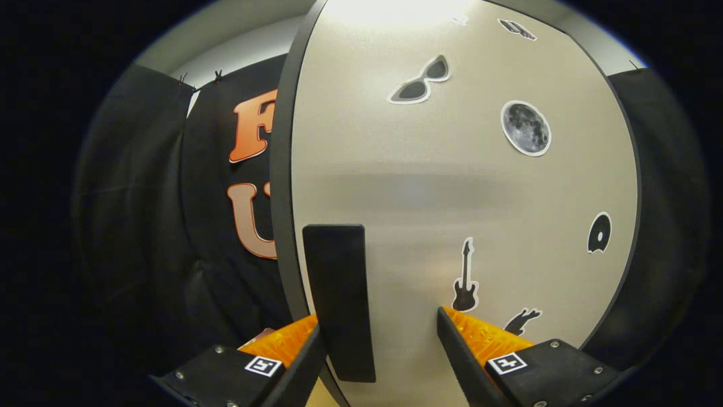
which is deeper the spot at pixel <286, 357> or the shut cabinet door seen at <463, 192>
shut cabinet door seen at <463, 192>

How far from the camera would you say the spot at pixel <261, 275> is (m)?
0.68

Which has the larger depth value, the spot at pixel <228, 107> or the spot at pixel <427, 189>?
spot at pixel <228, 107>

